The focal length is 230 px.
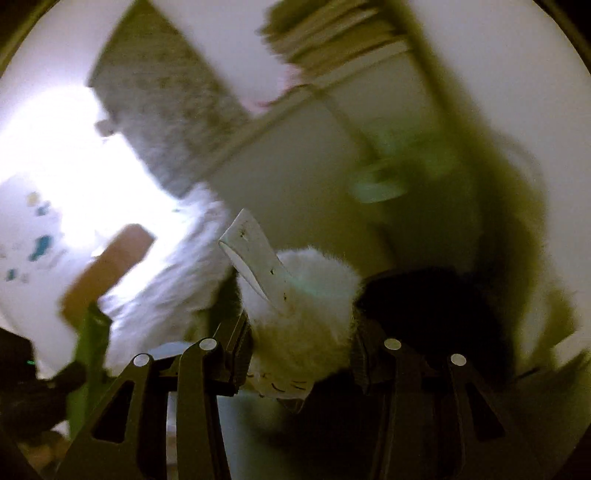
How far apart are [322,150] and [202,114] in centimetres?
162.5

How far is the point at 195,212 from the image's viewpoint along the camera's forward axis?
2.159 meters

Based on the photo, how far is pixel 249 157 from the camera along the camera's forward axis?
1.617ft

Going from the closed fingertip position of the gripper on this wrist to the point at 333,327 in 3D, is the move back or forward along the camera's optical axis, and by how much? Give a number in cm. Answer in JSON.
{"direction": "back", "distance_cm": 3.6}

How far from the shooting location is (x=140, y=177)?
2.022 m

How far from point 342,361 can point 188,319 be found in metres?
0.743

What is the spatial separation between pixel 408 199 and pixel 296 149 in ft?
0.918

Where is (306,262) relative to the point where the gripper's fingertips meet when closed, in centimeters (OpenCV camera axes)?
(0.4, -2.9, -1.7)

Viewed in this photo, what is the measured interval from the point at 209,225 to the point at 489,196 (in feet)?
5.366

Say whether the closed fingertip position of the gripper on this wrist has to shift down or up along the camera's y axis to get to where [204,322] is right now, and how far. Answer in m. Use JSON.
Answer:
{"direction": "down", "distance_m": 0.225}

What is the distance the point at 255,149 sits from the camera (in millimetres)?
476

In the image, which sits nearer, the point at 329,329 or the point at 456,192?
the point at 329,329

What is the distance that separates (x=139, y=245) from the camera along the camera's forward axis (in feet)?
7.853

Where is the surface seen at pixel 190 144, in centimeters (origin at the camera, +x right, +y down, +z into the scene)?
(-93.4, -89.6, 172.5)

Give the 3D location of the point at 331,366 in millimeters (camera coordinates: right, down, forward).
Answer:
(16, 55, 93)

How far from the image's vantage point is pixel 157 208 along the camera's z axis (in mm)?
2268

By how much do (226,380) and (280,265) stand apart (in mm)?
55

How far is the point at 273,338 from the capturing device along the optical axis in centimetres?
9.2

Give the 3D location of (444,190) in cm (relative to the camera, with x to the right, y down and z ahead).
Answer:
(20.1, -7.7, 25.9)

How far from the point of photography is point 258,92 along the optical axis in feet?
4.540

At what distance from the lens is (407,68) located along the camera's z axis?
310 mm

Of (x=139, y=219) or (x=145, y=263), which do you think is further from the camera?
(x=139, y=219)

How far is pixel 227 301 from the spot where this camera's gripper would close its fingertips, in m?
0.753

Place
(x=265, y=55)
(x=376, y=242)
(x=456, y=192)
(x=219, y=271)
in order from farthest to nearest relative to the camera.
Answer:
(x=265, y=55) → (x=219, y=271) → (x=376, y=242) → (x=456, y=192)

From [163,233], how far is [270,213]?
8.287 feet

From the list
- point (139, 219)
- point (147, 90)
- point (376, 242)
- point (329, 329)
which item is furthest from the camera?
point (139, 219)

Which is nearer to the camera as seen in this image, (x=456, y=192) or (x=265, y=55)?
(x=456, y=192)
